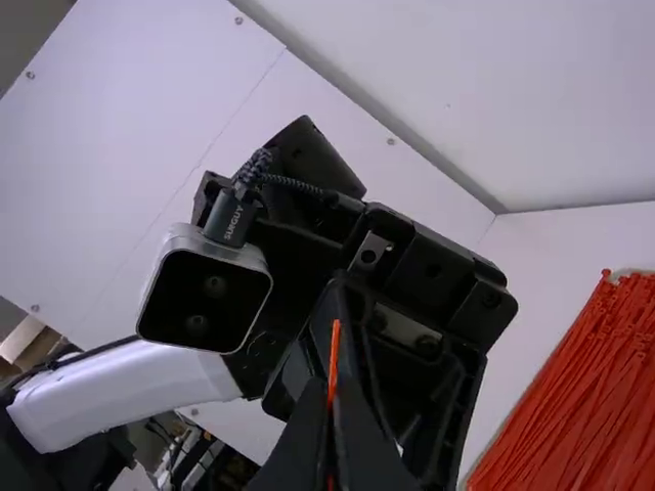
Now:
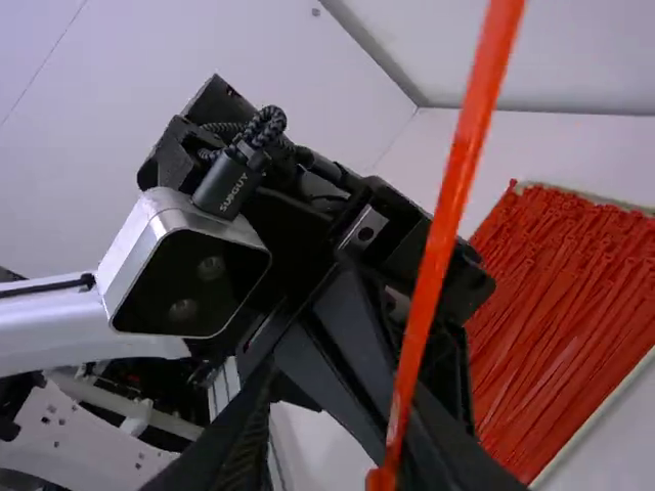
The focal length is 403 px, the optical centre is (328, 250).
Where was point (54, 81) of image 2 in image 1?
[179, 213]
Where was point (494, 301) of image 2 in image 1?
[605, 402]
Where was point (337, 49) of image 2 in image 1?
[412, 170]
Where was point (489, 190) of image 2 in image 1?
[581, 284]
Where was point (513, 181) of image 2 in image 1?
[606, 271]
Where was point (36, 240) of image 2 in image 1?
hidden
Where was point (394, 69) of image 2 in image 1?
[469, 182]
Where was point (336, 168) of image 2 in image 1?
moved
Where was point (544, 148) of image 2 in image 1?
[638, 236]
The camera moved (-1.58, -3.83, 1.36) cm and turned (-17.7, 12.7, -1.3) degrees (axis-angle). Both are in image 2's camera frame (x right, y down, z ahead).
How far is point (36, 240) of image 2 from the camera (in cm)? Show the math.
Match in image 1: hidden, so can't triangulate
Depth: about 74.4 cm
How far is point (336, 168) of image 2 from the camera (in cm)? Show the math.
Match in image 1: it moved, so can't triangulate
Depth: about 19.7 cm
